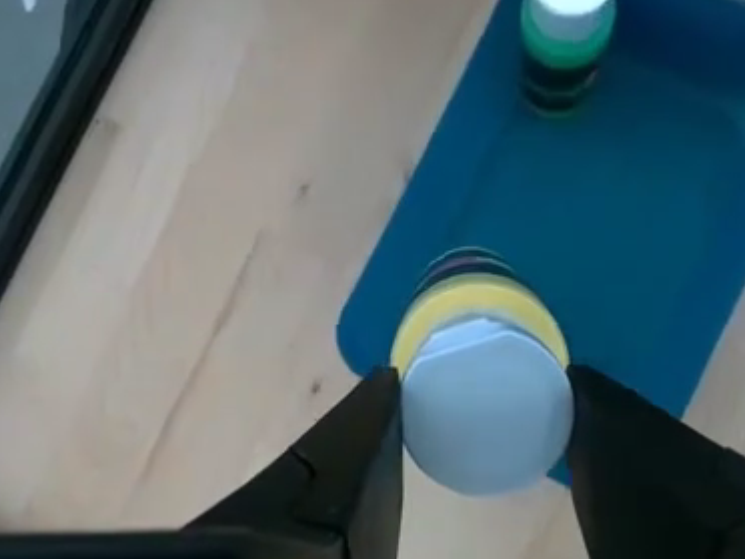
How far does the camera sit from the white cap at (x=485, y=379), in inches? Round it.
Roughly 4 inches
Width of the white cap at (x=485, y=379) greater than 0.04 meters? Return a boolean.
False
